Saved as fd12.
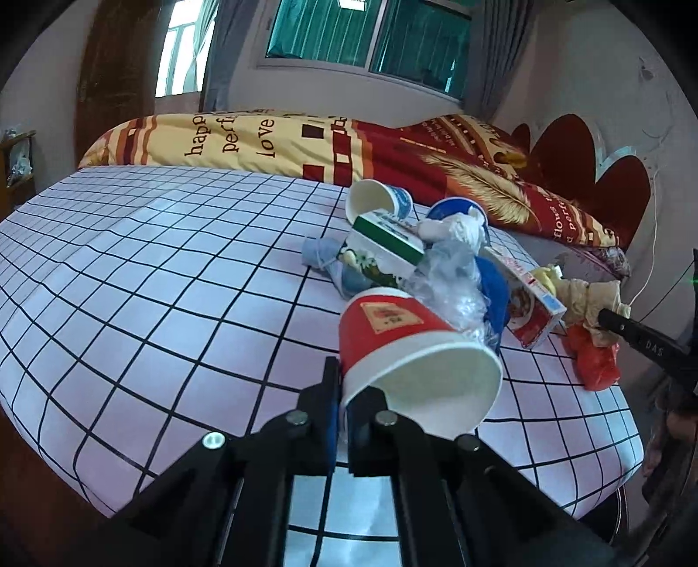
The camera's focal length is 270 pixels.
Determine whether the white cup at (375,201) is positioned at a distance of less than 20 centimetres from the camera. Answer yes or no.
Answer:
no
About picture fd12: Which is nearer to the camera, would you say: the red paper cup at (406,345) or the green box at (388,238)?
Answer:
red paper cup
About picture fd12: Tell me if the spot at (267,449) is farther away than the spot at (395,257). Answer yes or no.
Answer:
no
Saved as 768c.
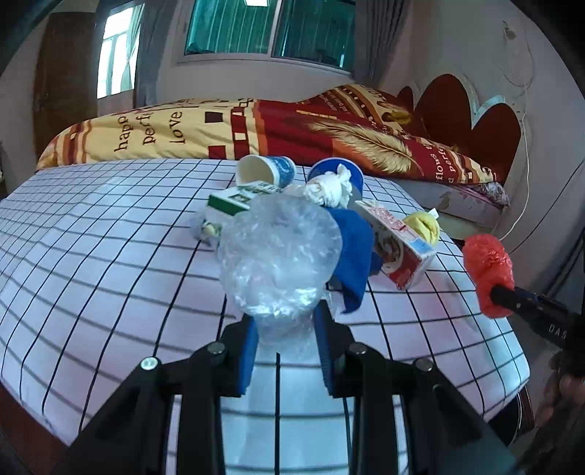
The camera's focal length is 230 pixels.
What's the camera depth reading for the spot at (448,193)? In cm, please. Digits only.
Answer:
58.6
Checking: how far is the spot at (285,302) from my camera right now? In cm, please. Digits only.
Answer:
10.7
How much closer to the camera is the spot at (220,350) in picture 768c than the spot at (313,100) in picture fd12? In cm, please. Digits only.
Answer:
145.0
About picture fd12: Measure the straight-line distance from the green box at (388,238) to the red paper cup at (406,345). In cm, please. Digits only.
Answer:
10.0
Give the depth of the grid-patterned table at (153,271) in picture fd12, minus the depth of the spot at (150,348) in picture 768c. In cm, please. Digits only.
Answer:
6.7
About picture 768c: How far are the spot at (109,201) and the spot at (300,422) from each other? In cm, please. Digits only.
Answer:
39.4
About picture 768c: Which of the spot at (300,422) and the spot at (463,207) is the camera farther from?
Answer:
spot at (463,207)
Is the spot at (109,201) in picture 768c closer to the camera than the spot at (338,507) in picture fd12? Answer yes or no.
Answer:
no
